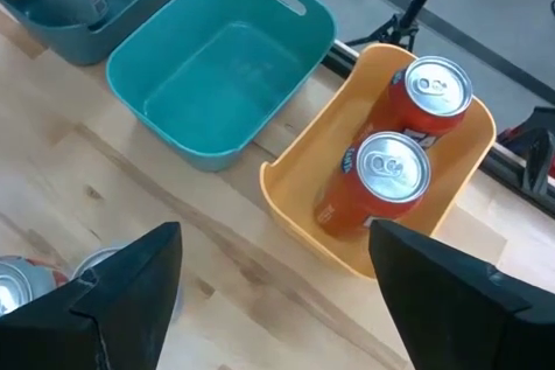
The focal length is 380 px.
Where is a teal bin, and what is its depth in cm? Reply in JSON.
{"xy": [227, 68], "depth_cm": 43.2}
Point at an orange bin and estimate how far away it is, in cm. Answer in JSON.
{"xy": [286, 190], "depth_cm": 38.8}
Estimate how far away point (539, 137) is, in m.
0.397
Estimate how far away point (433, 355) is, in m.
0.078
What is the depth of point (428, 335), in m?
0.080
